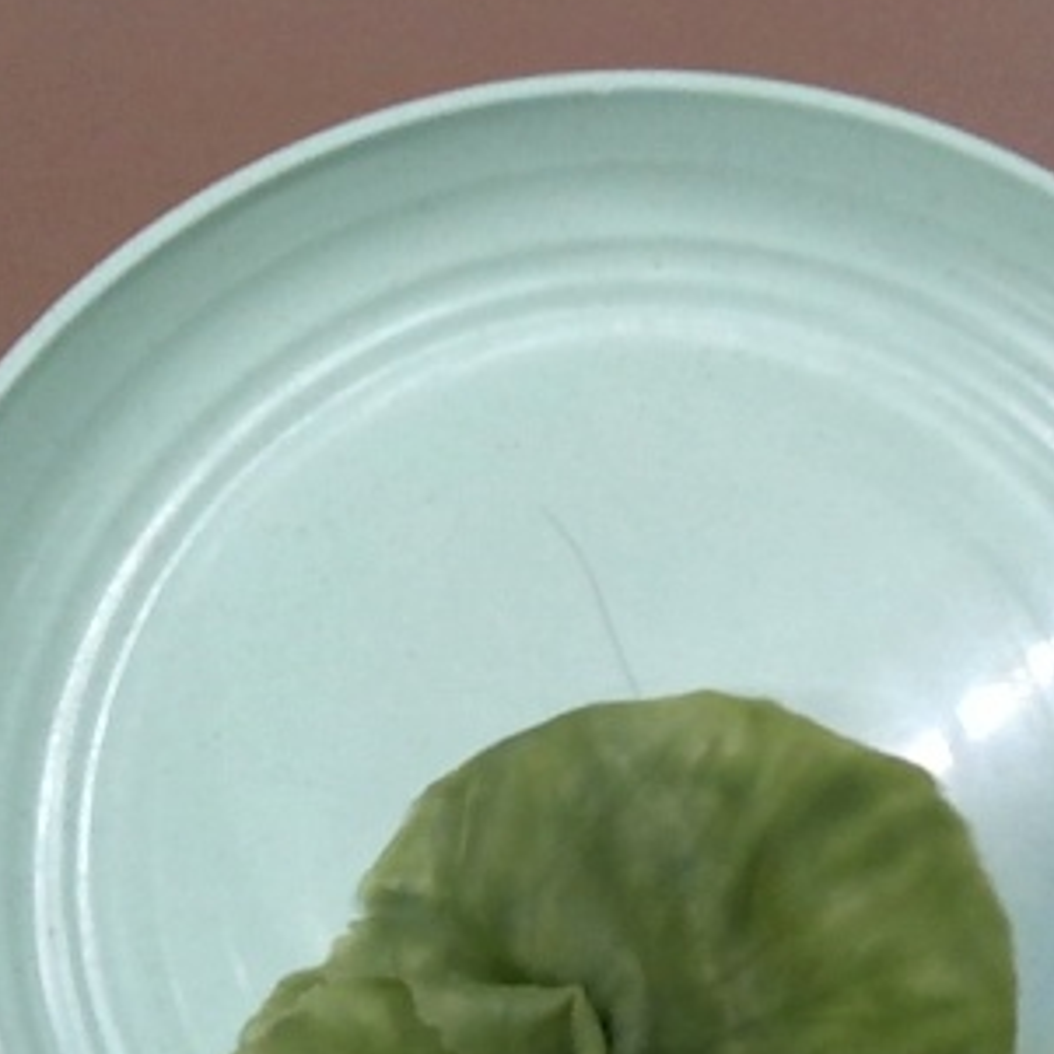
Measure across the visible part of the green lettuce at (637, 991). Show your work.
Real size ≈ 9.0 cm
Edge pixels: (275, 987), (1017, 997)
Size in the image = √((1017 - 275)² + (997 - 987)²) = 742 px
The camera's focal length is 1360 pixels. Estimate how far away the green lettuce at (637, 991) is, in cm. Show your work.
Depth = focal length · real size / size in the image = 1360 · 9.0 / 742 = 16.5 cm
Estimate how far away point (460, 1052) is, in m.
0.154
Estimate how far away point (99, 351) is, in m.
0.177
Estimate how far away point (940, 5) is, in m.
0.233
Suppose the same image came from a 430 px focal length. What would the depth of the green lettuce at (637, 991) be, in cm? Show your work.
Depth = focal length · real size / size in the image = 430 · 9.0 / 742 = 5.2 cm
